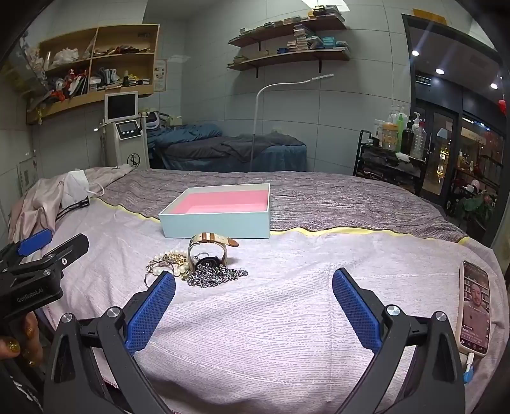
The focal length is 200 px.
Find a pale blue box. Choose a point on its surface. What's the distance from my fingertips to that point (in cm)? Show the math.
Where the fingertips would meet: pixel (256, 268), depth: about 12.9 cm
Pale blue box: pixel (252, 224), depth: about 31.5 cm
Ahead = object depth - fingertip depth = 31.5 - 12.9 = 18.6 cm
Right of the fingertips: about -0.6 cm
Down from the fingertips: about -2.0 cm
Straight-line distance = sqrt(ahead^2 + right^2 + down^2) = sqrt(18.6^2 + (-0.6)^2 + (-2.0)^2) = 18.7 cm
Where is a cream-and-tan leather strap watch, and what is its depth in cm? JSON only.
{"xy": [204, 238], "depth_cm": 23.4}
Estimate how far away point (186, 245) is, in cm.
31.9
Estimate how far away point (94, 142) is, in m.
1.428
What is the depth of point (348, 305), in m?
0.082
